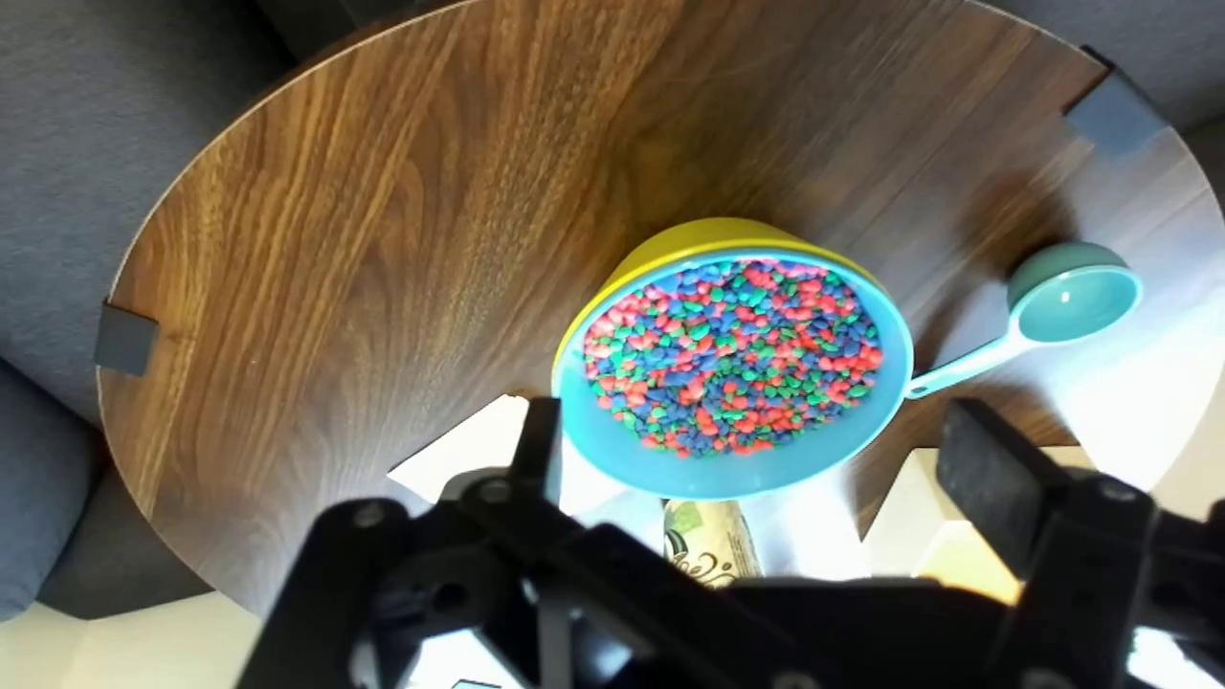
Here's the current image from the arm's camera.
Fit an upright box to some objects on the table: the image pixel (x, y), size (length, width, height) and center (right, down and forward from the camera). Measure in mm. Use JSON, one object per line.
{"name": "yellow bowl", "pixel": [695, 238], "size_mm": [141, 30, 60], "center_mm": [38, -53, 332]}

